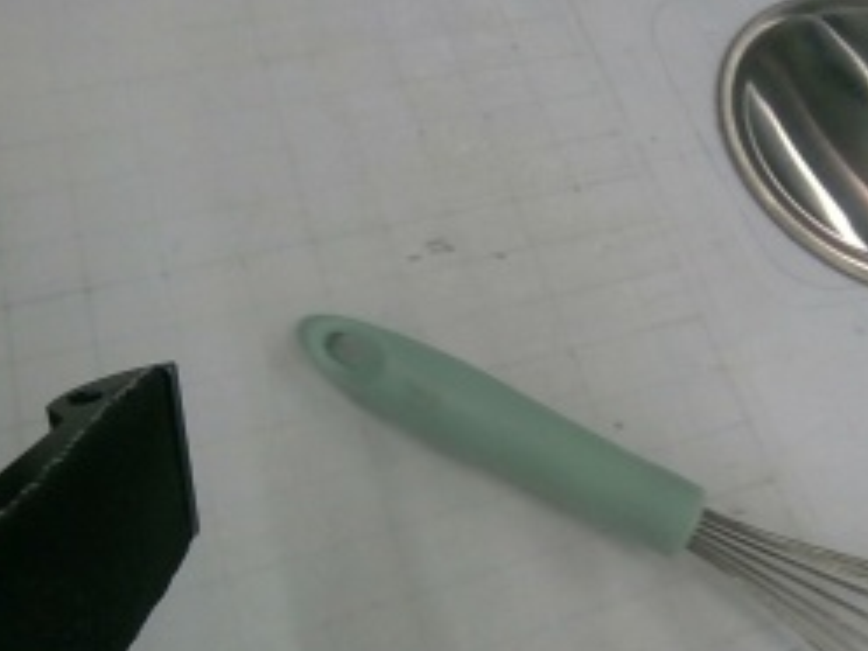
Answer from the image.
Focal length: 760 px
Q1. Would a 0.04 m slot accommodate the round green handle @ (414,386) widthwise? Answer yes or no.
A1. yes

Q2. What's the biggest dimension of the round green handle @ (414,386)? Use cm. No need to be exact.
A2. 13 cm

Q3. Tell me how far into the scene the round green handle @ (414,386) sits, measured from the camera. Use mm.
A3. 218 mm

